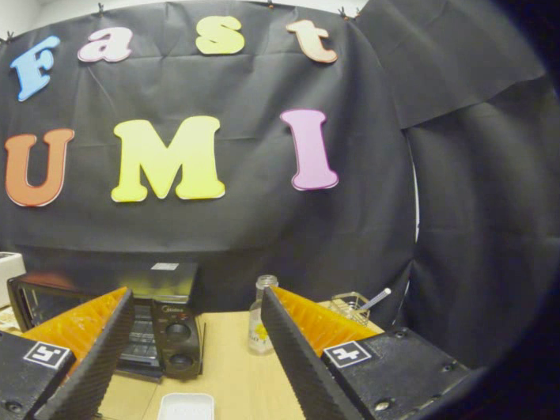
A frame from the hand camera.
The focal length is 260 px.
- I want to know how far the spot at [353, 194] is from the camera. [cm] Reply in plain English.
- From where the picture was taken, the spot at [353, 194] is about 87.0 cm away.
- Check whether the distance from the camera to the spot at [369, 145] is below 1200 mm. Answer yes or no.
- Yes
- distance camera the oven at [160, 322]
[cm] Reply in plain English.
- The z-distance from the camera to the oven at [160, 322] is 31.3 cm.
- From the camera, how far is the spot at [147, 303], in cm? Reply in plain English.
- The spot at [147, 303] lies at roughly 31.1 cm from the camera.
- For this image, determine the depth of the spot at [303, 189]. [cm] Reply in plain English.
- The distance from the camera to the spot at [303, 189] is 82.1 cm.
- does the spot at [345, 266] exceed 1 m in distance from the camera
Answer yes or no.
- No
